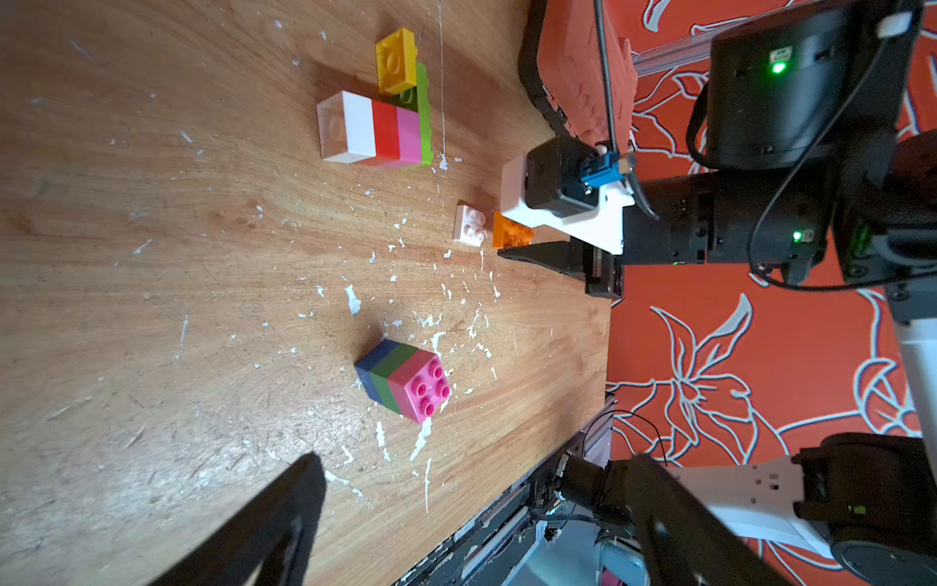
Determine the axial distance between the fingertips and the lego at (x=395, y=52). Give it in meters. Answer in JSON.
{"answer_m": 0.205}
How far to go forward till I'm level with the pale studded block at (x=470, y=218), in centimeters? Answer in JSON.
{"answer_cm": 25.3}
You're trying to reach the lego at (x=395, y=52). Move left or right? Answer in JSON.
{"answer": "left"}
